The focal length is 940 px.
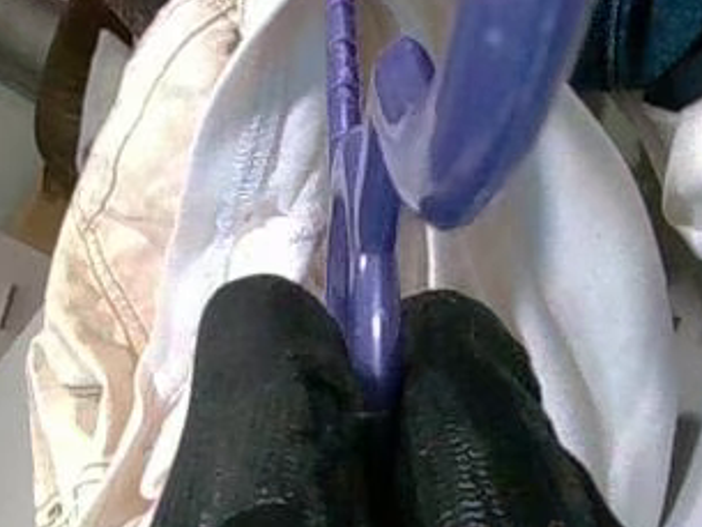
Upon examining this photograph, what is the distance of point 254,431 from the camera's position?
6.5 centimetres

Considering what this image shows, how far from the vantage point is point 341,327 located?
8.4cm

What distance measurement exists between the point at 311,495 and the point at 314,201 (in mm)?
113

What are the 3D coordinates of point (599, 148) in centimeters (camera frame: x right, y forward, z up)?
(4.9, 18.6, 2.3)

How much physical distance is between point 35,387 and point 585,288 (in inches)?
13.26

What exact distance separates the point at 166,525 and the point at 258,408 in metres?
0.011

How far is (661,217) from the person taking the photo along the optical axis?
0.258m

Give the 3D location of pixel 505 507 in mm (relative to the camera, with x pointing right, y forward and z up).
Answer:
(10, 63, -17)

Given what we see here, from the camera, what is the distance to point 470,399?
0.073 metres

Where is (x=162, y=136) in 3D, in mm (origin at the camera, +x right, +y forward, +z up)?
(-80, 386, 54)

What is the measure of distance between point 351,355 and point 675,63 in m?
0.180

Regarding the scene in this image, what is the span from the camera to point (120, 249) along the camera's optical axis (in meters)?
0.411

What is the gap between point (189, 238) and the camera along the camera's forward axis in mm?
181

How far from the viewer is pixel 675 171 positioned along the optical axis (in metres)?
0.218

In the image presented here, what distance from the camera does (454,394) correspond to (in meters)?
0.074

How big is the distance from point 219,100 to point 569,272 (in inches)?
3.06

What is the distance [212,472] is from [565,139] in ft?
0.440

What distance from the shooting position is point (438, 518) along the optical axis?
0.064 metres
